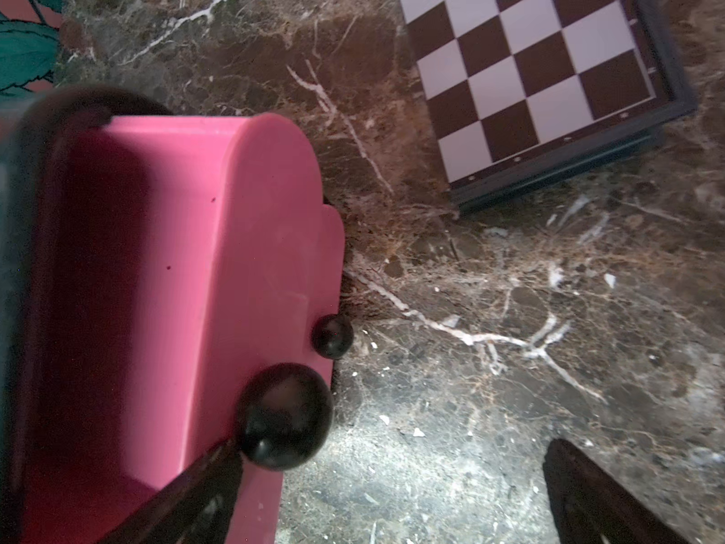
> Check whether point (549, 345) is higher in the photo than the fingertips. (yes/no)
Yes.
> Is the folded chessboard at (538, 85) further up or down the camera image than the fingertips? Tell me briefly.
In the camera image, the folded chessboard at (538, 85) appears further up.
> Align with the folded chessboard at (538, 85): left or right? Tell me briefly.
Right, judging by the image.
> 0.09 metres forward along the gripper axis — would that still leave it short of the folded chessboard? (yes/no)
Yes
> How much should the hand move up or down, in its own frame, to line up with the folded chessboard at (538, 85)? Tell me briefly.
You'd move 0.103 metres up.
